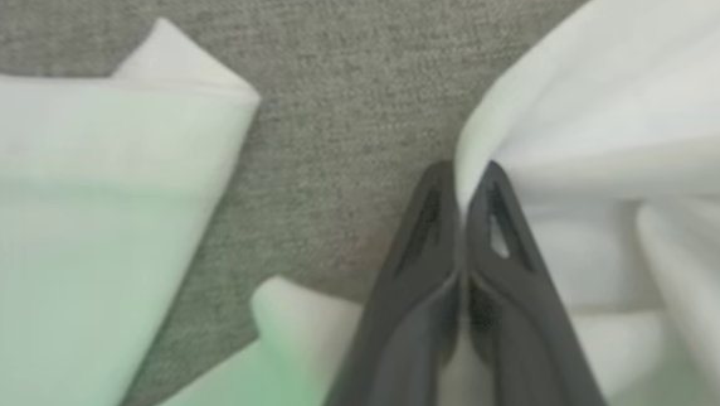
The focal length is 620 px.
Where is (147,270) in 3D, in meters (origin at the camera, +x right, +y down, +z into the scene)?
(-0.030, 0.009, 0.091)

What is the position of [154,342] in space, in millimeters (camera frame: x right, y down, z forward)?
(-29, 19, 92)

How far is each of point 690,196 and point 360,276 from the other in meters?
0.055

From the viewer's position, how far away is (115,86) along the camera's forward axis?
96 mm

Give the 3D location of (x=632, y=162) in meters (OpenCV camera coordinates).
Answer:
(0.044, -0.007, 0.096)

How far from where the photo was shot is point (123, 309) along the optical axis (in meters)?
0.092

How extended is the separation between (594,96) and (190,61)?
0.217 ft

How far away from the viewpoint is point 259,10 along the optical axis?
0.319ft

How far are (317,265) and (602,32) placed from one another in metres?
0.061

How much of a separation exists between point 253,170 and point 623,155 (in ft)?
0.195

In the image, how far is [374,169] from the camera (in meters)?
0.093

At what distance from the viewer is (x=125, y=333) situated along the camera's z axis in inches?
3.62

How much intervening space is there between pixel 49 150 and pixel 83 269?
0.018 m

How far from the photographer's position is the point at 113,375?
0.305 ft

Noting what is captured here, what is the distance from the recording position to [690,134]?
0.320 ft

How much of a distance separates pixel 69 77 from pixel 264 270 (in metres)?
0.042

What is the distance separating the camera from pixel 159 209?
3.64 inches

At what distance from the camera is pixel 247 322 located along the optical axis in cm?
9.2
